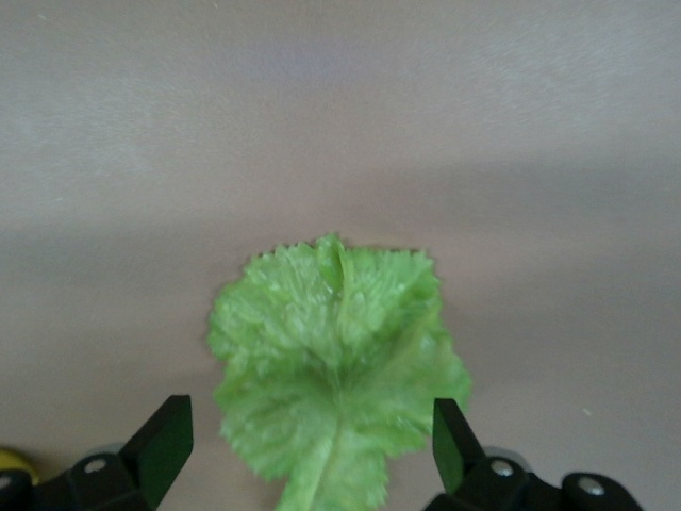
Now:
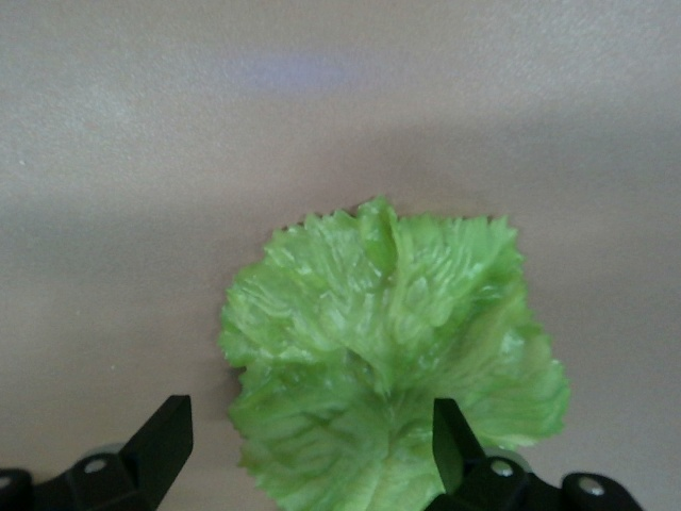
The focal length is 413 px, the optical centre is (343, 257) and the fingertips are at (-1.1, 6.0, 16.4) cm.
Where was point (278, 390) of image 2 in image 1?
[252, 378]
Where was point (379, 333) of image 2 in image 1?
[330, 336]
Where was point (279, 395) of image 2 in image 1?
[252, 382]
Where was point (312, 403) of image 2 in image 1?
[277, 390]
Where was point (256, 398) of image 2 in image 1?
[235, 385]
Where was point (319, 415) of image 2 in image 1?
[283, 399]
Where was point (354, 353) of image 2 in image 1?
[311, 351]
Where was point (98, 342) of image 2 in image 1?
[108, 340]
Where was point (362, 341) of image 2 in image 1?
[317, 341]
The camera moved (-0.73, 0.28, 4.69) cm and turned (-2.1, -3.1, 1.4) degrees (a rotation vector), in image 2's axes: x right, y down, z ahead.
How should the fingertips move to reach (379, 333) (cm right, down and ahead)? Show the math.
In image 1: (330, 336)
Lens distortion: small
Without the rotation = (330, 336) rotated by (2.1, 3.1, -1.4) degrees = (354, 320)
Parallax in x = 354 - 379 = -25 px
Pixels from centre = 354 - 343 = 11 px
Depth = (focal length * move right - pixels from centre * move ahead) / parallax = (413 * (-0.73) - 11 * 4.69) / (-25) = (-301.49 - 51.59) / (-25) = -353.08 / (-25) = 14.1 cm
Right of the camera = (x - centre x) * depth / focal length = (379 - 343) * 14.1 / 413 = 1.2 cm
Down from the camera = (y - centre y) * depth / focal length = (333 - 257) * 14.1 / 413 = 2.6 cm
From the fingertips = (right, down, depth) - fingertips = (1.2, 2.6, 14.1) - (-1.1, 6.0, 16.4) = (2.3, -3.4, -2.3) cm
Between the fingers? no
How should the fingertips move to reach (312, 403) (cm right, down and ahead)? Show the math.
In image 1: (277, 390)
Lens distortion: small
Without the rotation = (277, 390) rotated by (2.1, 3.1, -1.4) degrees = (303, 374)
Parallax in y = 374 - 403 = -29 px
Pixels from centre = 374 - 257 = 117 px
Depth = (focal length * move down - pixels from centre * move ahead) / parallax = (413 * 0.28 - 117 * 4.69) / (-29) = (115.64 - 548.73) / (-29) = -433.09 / (-29) = 14.9 cm
Right of the camera = (x - centre x) * depth / focal length = (312 - 343) * 14.9 / 413 = -1.1 cm
Down from the camera = (y - centre y) * depth / focal length = (403 - 257) * 14.9 / 413 = 5.3 cm
From the fingertips = (right, down, depth) - fingertips = (-1.1, 5.3, 14.9) - (-1.1, 6.0, 16.4) = (0.0, -0.7, -1.5) cm
Between the fingers? yes
